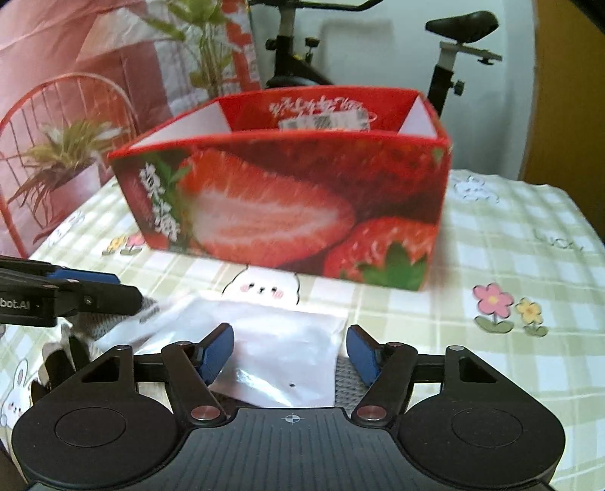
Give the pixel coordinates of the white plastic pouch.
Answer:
(280, 348)

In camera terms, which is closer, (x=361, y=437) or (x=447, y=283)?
(x=361, y=437)

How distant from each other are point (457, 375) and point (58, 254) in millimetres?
531

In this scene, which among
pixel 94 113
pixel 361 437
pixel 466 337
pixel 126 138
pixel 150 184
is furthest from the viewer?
pixel 126 138

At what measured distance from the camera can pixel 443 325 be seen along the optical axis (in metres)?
0.19

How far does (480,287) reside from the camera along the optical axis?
8.33 inches

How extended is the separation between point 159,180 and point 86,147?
1.621 ft

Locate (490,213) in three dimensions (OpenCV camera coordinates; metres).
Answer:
(0.257, -0.064, 0.288)

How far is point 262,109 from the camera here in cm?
37.7

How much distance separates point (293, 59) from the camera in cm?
86.2

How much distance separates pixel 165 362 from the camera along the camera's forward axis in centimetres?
8.0

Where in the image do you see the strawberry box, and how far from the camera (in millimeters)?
[287,200], 203 millimeters

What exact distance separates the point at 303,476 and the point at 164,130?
0.37 meters

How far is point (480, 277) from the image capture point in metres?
0.22

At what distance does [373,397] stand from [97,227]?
0.49 metres

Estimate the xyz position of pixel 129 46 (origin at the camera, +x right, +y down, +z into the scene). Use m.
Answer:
(-0.406, -0.554, 0.468)

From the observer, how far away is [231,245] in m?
0.26

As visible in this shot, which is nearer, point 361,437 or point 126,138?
point 361,437

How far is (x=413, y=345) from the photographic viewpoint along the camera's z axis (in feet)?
0.61
